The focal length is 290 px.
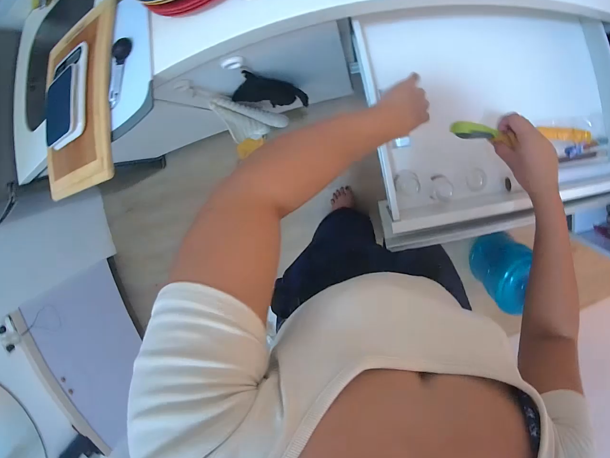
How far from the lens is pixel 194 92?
0.532 metres

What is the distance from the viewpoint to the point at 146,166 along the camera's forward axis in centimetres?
132.4

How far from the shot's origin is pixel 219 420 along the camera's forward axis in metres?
0.122

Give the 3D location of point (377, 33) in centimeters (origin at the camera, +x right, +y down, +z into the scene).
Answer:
(11.7, -34.8, 42.6)

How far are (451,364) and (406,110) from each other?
0.328m

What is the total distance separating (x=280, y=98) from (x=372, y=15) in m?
0.333

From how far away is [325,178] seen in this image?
0.998ft

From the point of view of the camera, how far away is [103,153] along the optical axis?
40.4 centimetres

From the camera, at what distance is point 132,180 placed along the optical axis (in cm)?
133.1

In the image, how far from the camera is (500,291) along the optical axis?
2.820 ft

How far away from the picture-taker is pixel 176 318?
157 mm

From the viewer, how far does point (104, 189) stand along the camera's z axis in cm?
131.0

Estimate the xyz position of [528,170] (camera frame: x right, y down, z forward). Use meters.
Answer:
(0.269, -0.071, 0.275)

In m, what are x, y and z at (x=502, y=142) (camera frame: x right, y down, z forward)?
(0.265, -0.118, 0.319)

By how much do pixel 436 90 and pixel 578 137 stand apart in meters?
0.315
